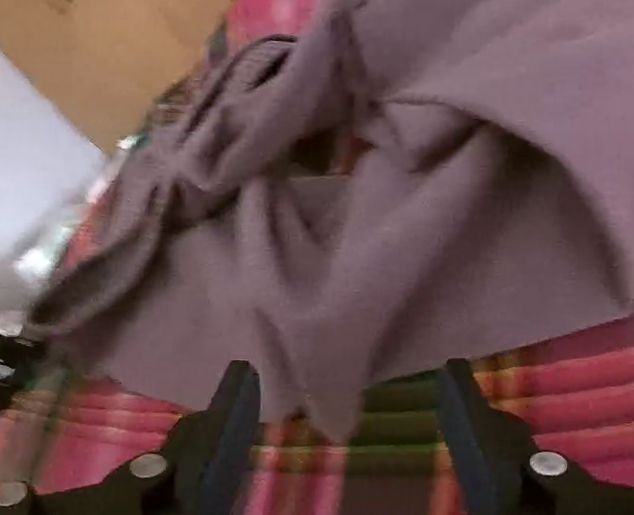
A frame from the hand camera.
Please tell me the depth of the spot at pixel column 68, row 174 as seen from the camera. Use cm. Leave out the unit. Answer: 141.6
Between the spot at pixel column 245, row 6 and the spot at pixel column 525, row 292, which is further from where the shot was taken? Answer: spot at pixel column 245, row 6
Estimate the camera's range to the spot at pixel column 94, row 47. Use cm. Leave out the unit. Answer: 109.9
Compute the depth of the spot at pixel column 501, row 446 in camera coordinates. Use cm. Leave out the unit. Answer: 8.3
